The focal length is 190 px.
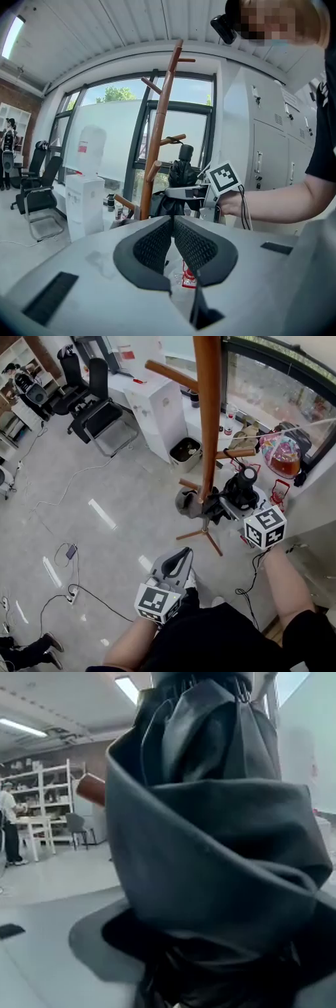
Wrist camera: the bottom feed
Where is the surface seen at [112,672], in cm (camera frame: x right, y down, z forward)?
(-93.9, -213.4, 198.3)

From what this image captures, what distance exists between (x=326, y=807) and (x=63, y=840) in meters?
5.022

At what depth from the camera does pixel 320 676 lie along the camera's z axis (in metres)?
0.723

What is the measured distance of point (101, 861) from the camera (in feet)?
10.592

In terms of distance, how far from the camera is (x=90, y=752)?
4.356 m

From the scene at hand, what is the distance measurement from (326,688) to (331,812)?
1010 mm

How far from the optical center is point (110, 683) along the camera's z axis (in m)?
2.053

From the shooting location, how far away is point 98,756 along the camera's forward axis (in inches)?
170.40

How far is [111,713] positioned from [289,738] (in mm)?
3950

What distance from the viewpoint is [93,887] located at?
2339mm

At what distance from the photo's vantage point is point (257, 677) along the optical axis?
1.690 metres

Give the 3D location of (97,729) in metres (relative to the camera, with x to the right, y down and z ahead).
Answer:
(-1.850, -2.458, 4.072)

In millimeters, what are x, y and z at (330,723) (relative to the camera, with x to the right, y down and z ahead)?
(1134, -801, 811)

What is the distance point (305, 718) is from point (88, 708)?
3.844m

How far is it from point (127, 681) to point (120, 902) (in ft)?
8.781

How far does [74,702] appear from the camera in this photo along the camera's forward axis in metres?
2.903

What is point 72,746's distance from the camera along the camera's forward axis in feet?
14.600
